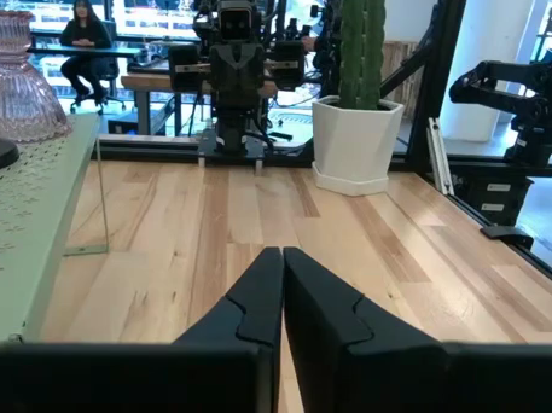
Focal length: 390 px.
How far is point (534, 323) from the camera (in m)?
0.381
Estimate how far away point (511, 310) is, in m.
0.395
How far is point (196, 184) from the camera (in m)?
0.674
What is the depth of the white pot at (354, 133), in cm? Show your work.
Actual size ~ 14.2 cm
Edge pixels: (349, 195), (357, 109)
Size in the image = sqrt((357 - 349)**2 + (195 - 109)**2) = 86 px
Distance from the camera = focal length * actual size / size in the image = 390 * 14.2 / 86 = 64.4 cm
